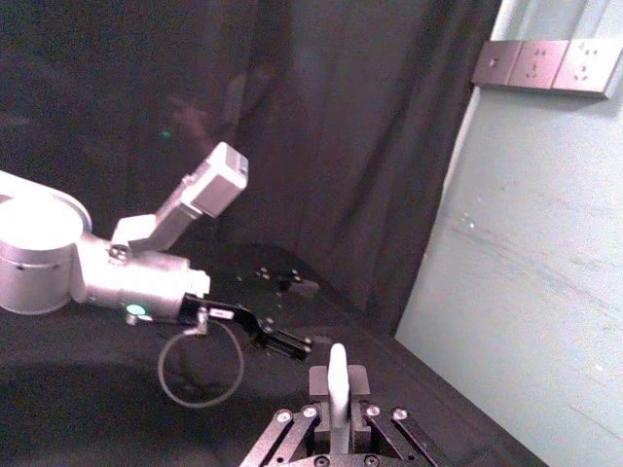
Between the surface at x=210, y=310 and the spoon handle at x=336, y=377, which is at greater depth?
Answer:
the surface at x=210, y=310
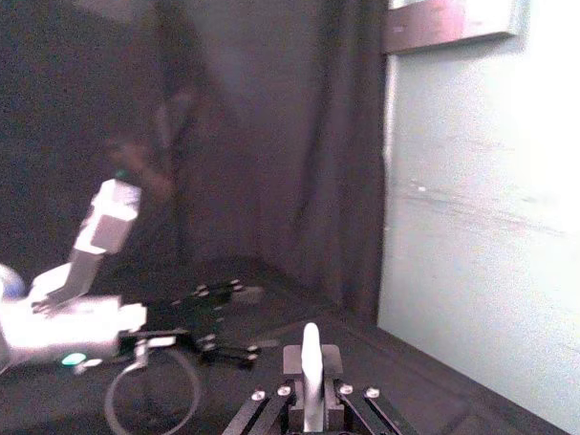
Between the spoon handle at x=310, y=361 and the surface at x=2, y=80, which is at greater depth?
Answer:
the surface at x=2, y=80
